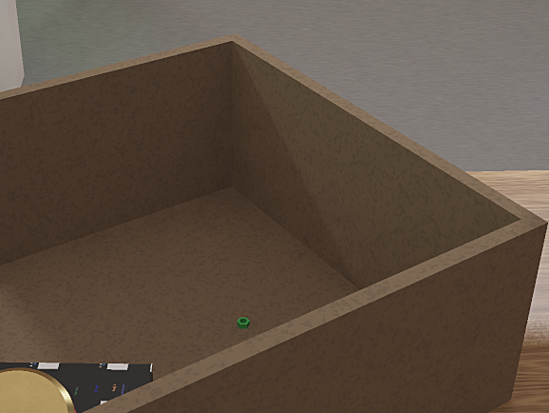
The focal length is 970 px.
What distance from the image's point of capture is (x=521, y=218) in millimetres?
693

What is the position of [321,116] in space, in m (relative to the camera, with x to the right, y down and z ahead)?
(0.042, -0.079, 0.858)

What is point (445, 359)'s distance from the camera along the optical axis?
69.3 centimetres

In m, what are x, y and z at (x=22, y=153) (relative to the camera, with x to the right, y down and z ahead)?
(-0.225, -0.047, 0.864)

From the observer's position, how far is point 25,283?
88.5cm

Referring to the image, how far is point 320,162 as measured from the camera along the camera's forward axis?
88.1 centimetres

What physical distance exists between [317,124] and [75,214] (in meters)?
0.252

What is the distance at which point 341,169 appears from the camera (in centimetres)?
85.7

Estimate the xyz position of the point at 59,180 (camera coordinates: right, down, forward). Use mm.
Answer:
(-200, -24, 901)

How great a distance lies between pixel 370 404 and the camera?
0.663 meters

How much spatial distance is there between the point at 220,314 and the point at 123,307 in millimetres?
87

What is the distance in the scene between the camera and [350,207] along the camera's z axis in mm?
864

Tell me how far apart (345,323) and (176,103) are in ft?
1.323

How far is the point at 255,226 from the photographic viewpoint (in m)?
0.973

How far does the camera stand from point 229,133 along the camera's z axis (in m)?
0.998

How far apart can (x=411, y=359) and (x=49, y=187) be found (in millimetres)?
400
